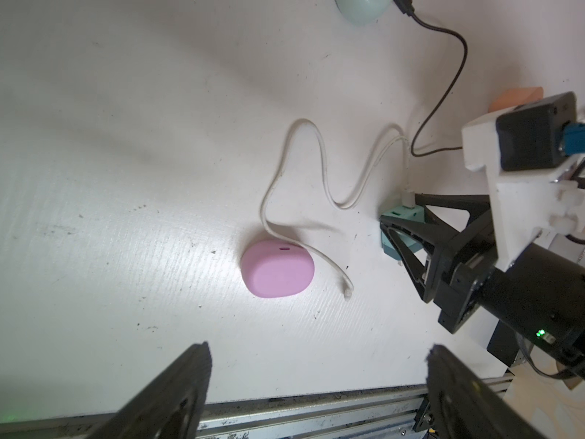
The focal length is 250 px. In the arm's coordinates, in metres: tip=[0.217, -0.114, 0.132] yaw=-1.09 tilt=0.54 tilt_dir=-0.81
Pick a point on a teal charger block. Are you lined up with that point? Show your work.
Teal charger block: at (403, 211)
Spot straight below the gripper: (242, 241)
Gap right in the picture ≈ 0.161 m
Gap up in the picture ≈ 0.003 m
Picture right, in the arm's axes = (cos(yaw), sin(yaw)) = (cos(-1.09), sin(-1.09)) = (0.462, -0.887)
Picture up, in the arm's axes = (-sin(yaw), cos(yaw)) = (0.887, 0.462)
Move = gap right × picture right + gap up × picture up = 0.161 × (0.462, -0.887) + 0.003 × (0.887, 0.462) = (0.077, -0.141) m
Target = tip + move = (0.217, -0.114) + (0.077, -0.141) = (0.294, -0.255) m
Distance to move = √(0.077² + (-0.141)²) = 0.161 m
Lined up (within 0.02 m)? 0.161 ≥ 0.02, so no
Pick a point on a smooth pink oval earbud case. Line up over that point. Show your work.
Smooth pink oval earbud case: at (276, 264)
Spot straight below the gripper: (242, 241)
Gap right in the picture ≈ 0.019 m
Gap up in the picture ≈ -0.012 m
Picture right, in the arm's axes = (cos(yaw), sin(yaw)) = (cos(-1.09), sin(-1.09)) = (0.462, -0.887)
Picture up, in the arm's axes = (-sin(yaw), cos(yaw)) = (0.887, 0.462)
Move = gap right × picture right + gap up × picture up = 0.019 × (0.462, -0.887) + (-0.012) × (0.887, 0.462) = (-0.002, -0.022) m
Target = tip + move = (0.217, -0.114) + (-0.002, -0.022) = (0.215, -0.136) m
Distance to move = √((-0.002)² + (-0.022)²) = 0.022 m
Already lined up (within 0.02 m)? 0.022 ≥ 0.02, so no
